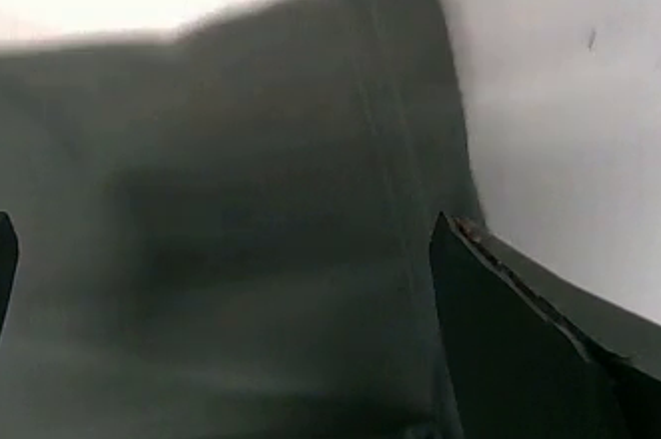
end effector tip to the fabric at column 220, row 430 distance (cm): 8.2
